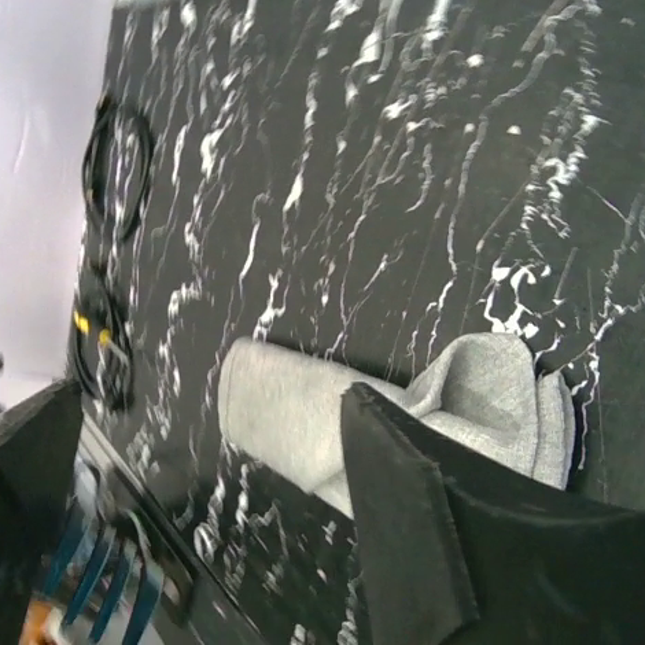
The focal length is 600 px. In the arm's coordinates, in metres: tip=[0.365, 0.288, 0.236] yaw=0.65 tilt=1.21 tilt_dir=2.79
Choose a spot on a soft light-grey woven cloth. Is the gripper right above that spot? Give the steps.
Soft light-grey woven cloth: pixel (478, 397)
Spot straight below the gripper: (599, 367)
Offset right in the picture: about -0.060 m
Offset up in the picture: about -0.017 m
Picture right, in the arm's axes = (cos(yaw), sin(yaw)) = (cos(0.65), sin(0.65)) = (0.796, 0.605)
Picture up, in the arm's axes = (-sin(yaw), cos(yaw)) = (-0.605, 0.796)
Move = offset right * picture right + offset up * picture up = -0.060 * (0.796, 0.605) + (-0.017) * (-0.605, 0.796) = (-0.037, -0.050) m
New position = tip + move = (0.365, 0.288) + (-0.037, -0.050) = (0.328, 0.238) m
Distance to move = sqrt((-0.037)^2 + (-0.050)^2) = 0.062 m
Lined up (within 0.02 m)? 0.062 >= 0.02, so no
